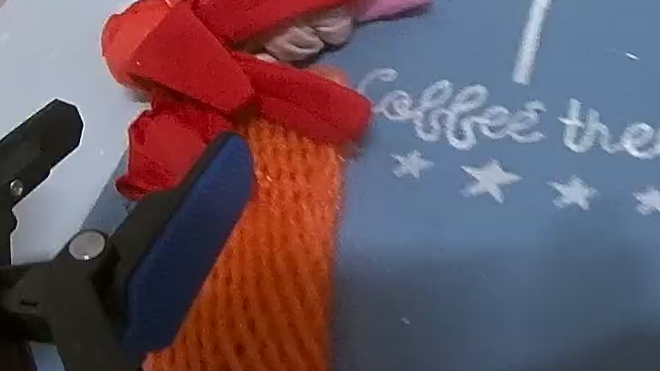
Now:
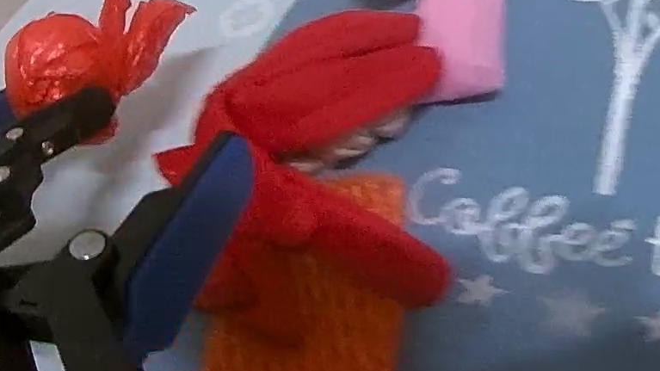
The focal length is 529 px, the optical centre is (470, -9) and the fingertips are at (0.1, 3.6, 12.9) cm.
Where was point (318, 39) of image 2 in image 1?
out of view
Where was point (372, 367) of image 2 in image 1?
[314, 226]
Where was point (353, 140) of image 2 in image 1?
[299, 36]
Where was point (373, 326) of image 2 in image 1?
[315, 191]
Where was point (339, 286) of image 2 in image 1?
[285, 156]
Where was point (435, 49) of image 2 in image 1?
out of view
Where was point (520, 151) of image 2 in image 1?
[448, 52]
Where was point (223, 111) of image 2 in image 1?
[186, 13]
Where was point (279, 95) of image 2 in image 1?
out of view
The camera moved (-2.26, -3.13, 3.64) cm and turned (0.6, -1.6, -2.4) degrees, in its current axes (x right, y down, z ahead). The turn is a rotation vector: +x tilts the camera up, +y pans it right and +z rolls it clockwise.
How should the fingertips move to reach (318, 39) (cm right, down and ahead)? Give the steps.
Same point in image 1: out of view, so can't triangulate
Depth by eye ≈ 18.3 cm
Right of the camera = (x − centre x) × depth / focal length = (318 − 470) × 18.3 / 529 = -5.3 cm
Down from the camera = (y − centre y) × depth / focal length = (39 − (-9)) × 18.3 / 529 = 1.7 cm
From the fingertips = (right, down, depth) − fingertips = (-5.3, 1.7, 18.3) − (0.1, 3.6, 12.9) = (-5.4, -1.9, 5.4) cm
Between the fingers? no
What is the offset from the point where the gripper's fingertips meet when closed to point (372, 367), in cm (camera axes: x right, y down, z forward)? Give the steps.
Same point in image 1: (314, 226)
Lens distortion: too large to triangulate
Depth by eye ≈ 12.2 cm
Right of the camera ≈ -2.8 cm
Down from the camera ≈ 10.8 cm
From the fingertips = (right, down, depth) − fingertips = (-2.8, 10.8, 12.2) − (0.1, 3.6, 12.9) = (-2.9, 7.2, -0.7) cm
Between the fingers? no
